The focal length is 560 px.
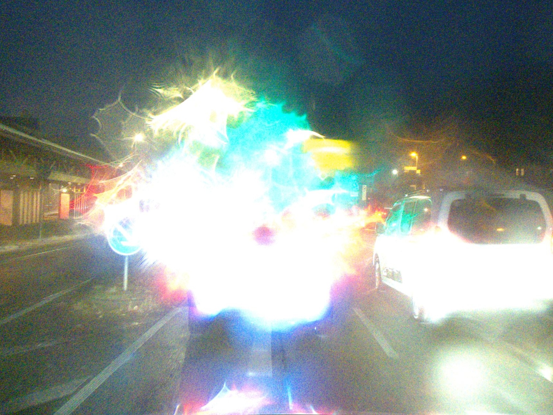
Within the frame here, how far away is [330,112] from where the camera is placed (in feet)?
141

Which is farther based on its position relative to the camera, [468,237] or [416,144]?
[416,144]

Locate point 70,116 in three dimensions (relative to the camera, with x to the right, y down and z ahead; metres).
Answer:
(-3.14, -1.33, 8.57)

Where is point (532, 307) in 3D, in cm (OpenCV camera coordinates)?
(314, 117, 677)

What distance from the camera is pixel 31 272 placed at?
1301 cm

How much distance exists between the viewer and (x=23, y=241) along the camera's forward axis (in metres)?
22.1

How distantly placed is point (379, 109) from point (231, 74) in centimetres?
3807

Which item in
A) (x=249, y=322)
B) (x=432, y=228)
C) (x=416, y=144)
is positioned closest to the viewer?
(x=249, y=322)

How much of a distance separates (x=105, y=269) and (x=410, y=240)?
15.6 ft

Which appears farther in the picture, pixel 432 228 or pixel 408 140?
pixel 408 140

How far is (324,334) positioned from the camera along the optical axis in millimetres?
6090

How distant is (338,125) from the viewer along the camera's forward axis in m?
43.2

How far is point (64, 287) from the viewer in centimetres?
1061

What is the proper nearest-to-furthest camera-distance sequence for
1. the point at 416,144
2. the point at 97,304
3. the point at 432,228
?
1. the point at 432,228
2. the point at 97,304
3. the point at 416,144

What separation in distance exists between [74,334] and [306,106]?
37.7 m

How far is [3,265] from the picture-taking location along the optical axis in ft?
47.3

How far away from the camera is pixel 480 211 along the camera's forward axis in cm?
688

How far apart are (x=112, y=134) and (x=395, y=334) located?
521cm

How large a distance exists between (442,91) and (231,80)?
8.77 ft

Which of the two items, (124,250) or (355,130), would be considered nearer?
(124,250)

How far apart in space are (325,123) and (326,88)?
2541mm

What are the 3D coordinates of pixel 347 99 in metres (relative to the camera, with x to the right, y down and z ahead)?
(5.48, -7.95, 42.89)

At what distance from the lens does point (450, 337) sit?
681 centimetres
